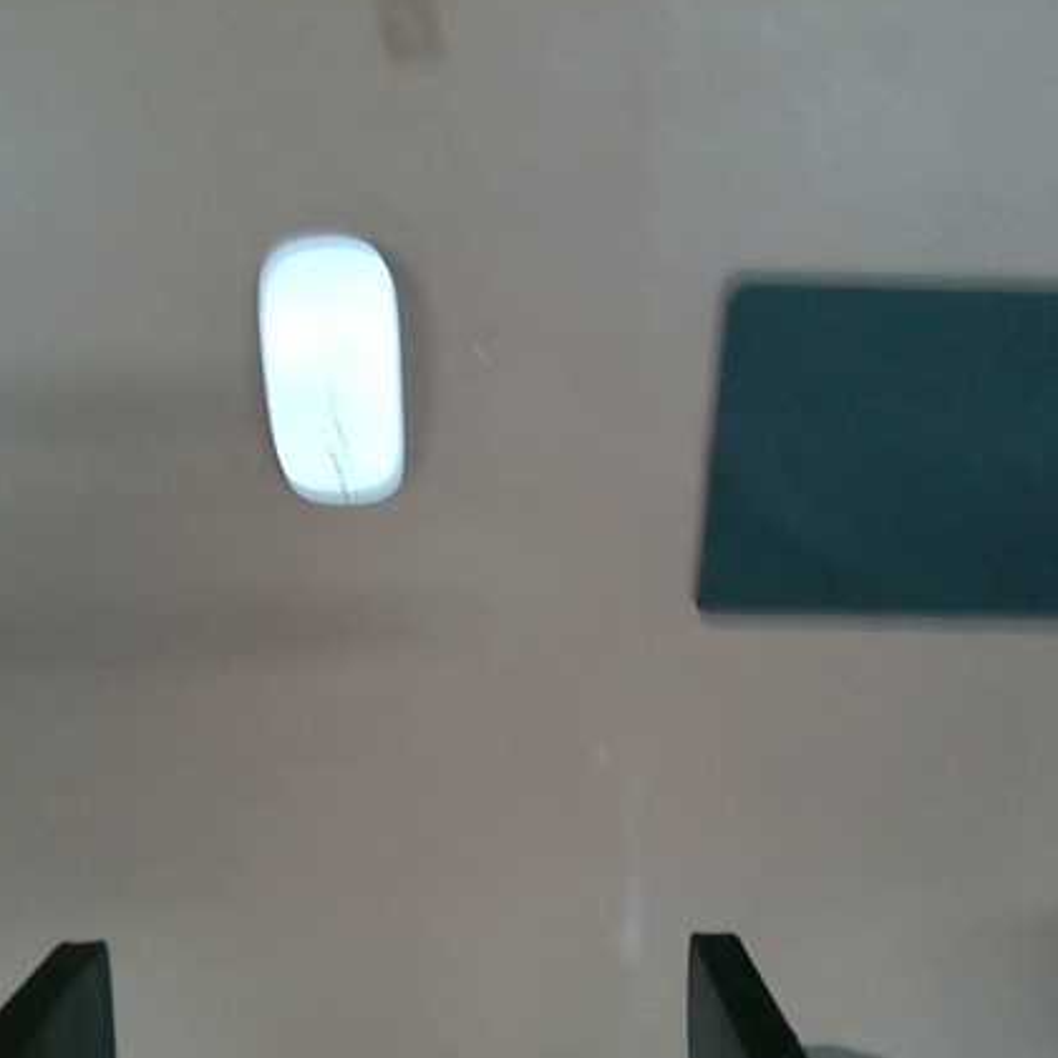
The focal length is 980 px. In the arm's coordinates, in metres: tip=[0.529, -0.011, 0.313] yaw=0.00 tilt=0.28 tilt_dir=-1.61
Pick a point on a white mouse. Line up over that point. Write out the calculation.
White mouse: pixel (326, 295)
Spot straight below the gripper: (447, 473)
Gap right in the image ≈ -0.050 m
Gap up in the image ≈ 0.082 m
Image right, in the arm's axes = (cos(yaw), sin(yaw)) = (cos(0.00), sin(0.00)) = (1.000, 0.000)
Image up, in the arm's axes = (-sin(yaw), cos(yaw)) = (0.000, 1.000)
Move = gap right · image right + gap up · image up = -0.050 · (1.000, 0.000) + 0.082 · (0.000, 1.000) = (-0.050, 0.082) m
Goal = tip + move = (0.529, -0.011) + (-0.050, 0.082) = (0.479, 0.071) m
Length of the move = √((-0.050)² + 0.082²) = 0.096 m
Lined up before the move (within 0.02 m)? 0.096 ≥ 0.02, so no
